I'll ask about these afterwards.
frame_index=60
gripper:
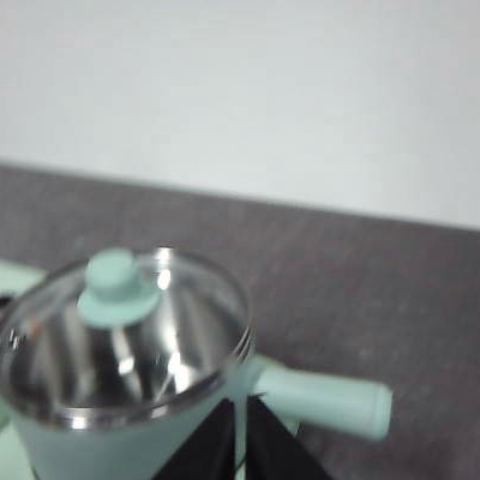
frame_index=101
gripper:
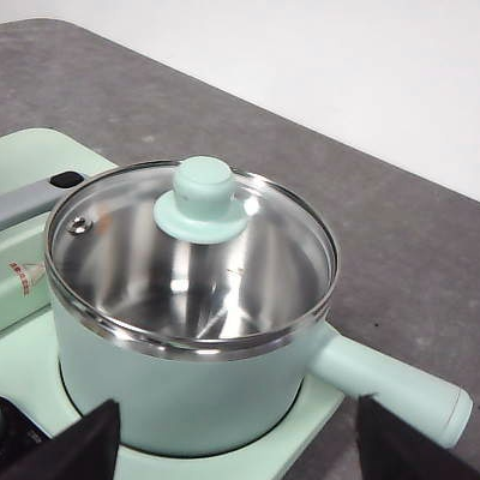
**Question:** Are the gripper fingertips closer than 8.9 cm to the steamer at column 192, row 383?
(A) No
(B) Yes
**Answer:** (A) No

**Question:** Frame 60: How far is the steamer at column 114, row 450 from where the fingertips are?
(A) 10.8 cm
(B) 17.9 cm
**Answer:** (B) 17.9 cm

